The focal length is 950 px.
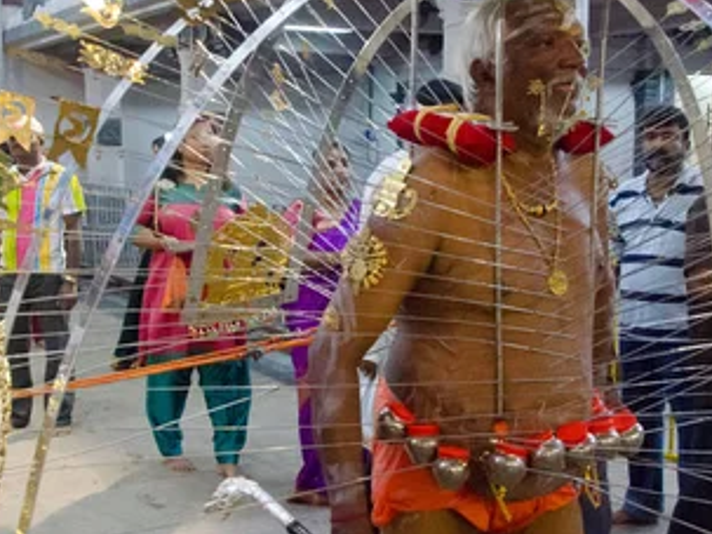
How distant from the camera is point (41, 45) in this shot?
26.0ft

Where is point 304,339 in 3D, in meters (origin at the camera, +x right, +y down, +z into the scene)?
(-0.12, 0.17, 2.27)

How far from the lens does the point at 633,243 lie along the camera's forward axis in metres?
3.12

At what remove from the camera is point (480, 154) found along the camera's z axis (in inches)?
67.6

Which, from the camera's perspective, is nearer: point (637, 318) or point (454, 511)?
point (454, 511)

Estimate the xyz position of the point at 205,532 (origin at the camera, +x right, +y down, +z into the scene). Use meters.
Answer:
(-0.60, 1.06, 3.77)

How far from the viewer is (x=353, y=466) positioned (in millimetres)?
1684

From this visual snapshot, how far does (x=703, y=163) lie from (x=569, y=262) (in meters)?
0.38

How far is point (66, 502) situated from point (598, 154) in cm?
324

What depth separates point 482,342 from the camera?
175 centimetres

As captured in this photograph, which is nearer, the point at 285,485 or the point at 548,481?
the point at 548,481

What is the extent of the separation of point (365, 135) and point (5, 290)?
106 inches

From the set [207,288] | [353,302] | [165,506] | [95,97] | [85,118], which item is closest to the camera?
[85,118]

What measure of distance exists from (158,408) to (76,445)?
0.79 meters

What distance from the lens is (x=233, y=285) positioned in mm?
1964

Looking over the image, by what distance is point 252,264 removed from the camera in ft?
6.67

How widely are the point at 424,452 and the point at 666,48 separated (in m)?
0.98

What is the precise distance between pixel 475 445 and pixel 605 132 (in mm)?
647

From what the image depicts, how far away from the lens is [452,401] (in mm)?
1749

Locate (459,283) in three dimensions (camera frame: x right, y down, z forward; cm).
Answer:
(19, 3, 171)

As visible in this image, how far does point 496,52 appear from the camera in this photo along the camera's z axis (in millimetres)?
1583

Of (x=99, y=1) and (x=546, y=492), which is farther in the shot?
(x=546, y=492)

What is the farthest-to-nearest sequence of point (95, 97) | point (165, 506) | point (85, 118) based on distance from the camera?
point (165, 506) → point (95, 97) → point (85, 118)
